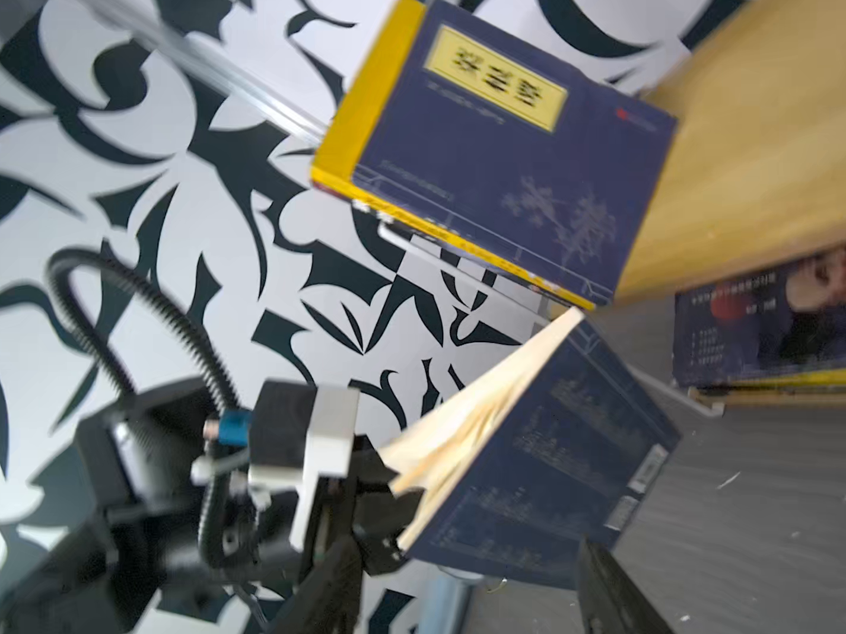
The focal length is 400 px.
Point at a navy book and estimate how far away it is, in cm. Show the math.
Position in the image: (536, 460)
Opposite edges: (422, 560), (644, 391)
Size in pixels = √((644 - 422)² + (560 - 391)²) = 279 px
Actual size ≈ 12.6 cm
Depth = focal length × actual size / size in pixels = 400 × 12.6 / 279 = 18.1 cm
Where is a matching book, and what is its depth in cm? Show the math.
Position in the image: (476, 139)
Opposite edges: (355, 81), (642, 219)
Size in pixels = √((642 - 355)² + (219 - 81)²) = 318 px
Actual size ≈ 20.9 cm
Depth = focal length × actual size / size in pixels = 400 × 20.9 / 318 = 26.3 cm
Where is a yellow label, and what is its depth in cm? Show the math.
Position in the image: (460, 60)
Opposite edges: (432, 45), (560, 111)
Size in pixels = √((560 - 432)² + (111 - 45)²) = 144 px
Actual size ≈ 9.2 cm
Depth = focal length × actual size / size in pixels = 400 × 9.2 / 144 = 25.6 cm
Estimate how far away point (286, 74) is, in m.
0.631
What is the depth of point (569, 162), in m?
0.258
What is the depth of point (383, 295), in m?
0.758
